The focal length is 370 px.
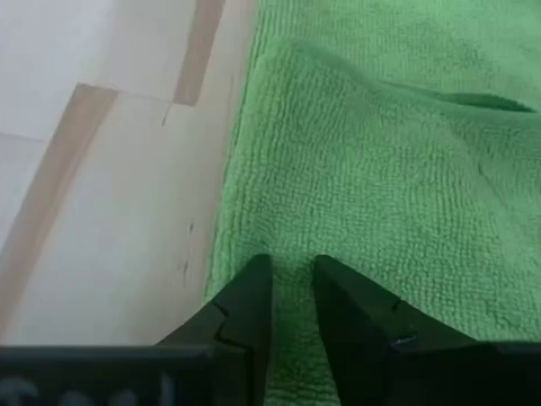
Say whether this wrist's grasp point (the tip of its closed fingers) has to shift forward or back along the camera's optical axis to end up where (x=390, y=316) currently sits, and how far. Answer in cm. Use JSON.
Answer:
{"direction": "back", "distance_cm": 4.1}

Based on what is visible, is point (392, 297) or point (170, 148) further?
point (170, 148)

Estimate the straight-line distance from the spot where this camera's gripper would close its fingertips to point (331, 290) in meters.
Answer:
0.03

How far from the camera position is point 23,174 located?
11.2cm

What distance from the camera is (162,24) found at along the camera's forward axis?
0.14 m

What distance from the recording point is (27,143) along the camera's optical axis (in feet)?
0.38

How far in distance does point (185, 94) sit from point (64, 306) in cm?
8.1

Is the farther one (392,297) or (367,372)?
(392,297)

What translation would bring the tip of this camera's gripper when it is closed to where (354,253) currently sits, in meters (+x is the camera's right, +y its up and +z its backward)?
(0.020, 0.003, -0.006)

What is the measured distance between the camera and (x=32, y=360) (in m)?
0.04

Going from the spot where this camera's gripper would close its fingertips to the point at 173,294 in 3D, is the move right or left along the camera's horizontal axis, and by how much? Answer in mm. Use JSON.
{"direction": "left", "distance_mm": 35}

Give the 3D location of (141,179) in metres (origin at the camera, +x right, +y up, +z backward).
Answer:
(-0.042, 0.008, -0.118)

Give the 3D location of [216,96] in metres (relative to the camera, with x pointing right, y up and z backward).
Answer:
(-0.020, 0.040, -0.136)

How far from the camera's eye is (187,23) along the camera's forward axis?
14.7cm

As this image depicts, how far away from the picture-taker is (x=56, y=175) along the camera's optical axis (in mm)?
114

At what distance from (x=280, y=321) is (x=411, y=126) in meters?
0.10

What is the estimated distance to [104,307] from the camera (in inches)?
4.00

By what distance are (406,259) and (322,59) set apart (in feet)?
0.25

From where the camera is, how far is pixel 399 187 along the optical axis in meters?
0.12

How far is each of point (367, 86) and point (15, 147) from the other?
12.4 centimetres

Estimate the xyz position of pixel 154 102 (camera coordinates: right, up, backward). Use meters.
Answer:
(-0.042, 0.036, -0.130)

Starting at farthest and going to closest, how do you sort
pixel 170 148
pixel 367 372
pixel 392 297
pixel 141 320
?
pixel 170 148
pixel 141 320
pixel 392 297
pixel 367 372

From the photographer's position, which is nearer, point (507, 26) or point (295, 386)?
point (295, 386)

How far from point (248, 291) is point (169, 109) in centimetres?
8.0

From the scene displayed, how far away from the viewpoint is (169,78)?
135 millimetres

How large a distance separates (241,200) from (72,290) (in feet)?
0.18

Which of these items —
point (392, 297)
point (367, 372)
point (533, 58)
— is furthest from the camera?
point (533, 58)
